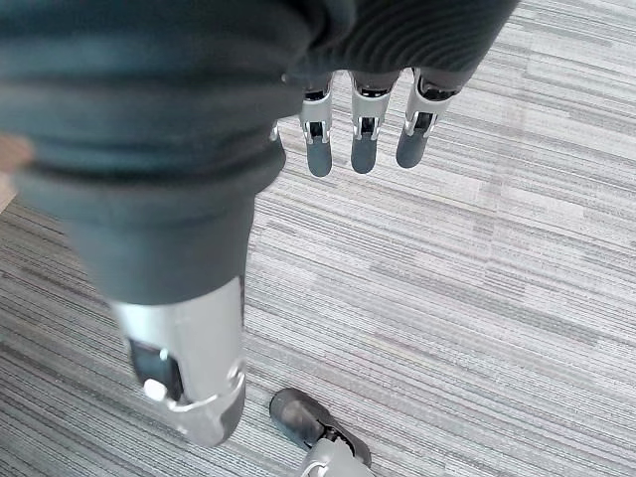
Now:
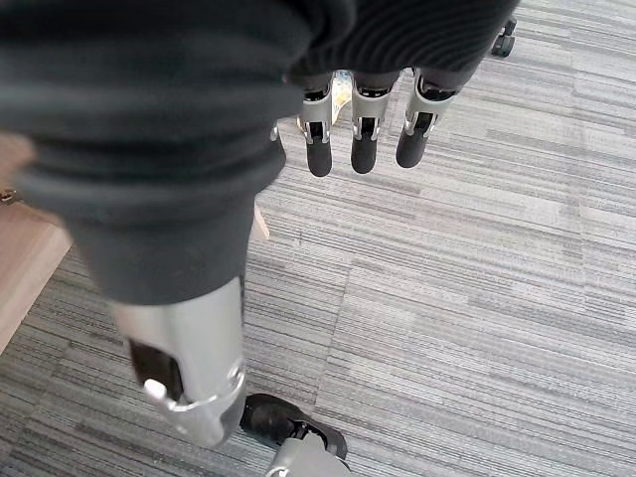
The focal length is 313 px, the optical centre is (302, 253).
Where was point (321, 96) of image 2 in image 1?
on the gripper
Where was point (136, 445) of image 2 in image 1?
[45, 365]
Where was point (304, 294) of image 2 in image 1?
hidden
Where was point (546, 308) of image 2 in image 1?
[443, 279]
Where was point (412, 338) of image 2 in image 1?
[309, 296]
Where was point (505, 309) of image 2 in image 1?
[403, 276]
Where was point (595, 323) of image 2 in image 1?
[491, 297]
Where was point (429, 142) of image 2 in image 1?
hidden
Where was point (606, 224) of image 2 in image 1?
[526, 204]
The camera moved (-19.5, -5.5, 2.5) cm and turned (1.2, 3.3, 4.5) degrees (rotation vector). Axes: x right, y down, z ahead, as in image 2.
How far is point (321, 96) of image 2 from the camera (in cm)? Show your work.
In image 1: it moves with the camera, so can't triangulate
Depth by eye ~ 14.3 cm
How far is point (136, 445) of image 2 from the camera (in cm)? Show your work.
In image 1: (45, 365)
Lens distortion: small
Corrected for the turn = (45, 365) rotated by (-1.2, -3.3, -4.5) degrees = (21, 400)
Shift in x = 21 - 136 = -115 px
Pixels from centre = 21 - 302 = -281 px
Depth = (focal length * move right - pixels from centre * move ahead) / shift = (313 * (-19.5) - (-281) * 2.5) / (-115) = (-6103.5 - (-702.5)) / (-115) = -5401 / (-115) = 47.0 cm
